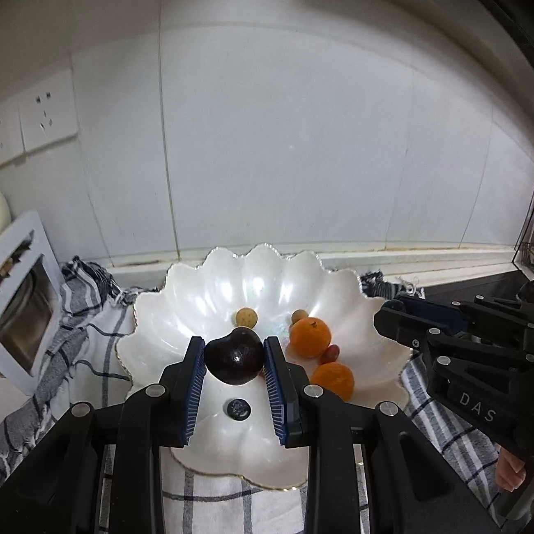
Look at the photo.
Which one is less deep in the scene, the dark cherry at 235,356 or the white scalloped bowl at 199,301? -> It's the dark cherry.
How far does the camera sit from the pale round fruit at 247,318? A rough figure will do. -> The camera is 296 millimetres from the pale round fruit at 247,318.
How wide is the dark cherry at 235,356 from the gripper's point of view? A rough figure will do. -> 28 millimetres
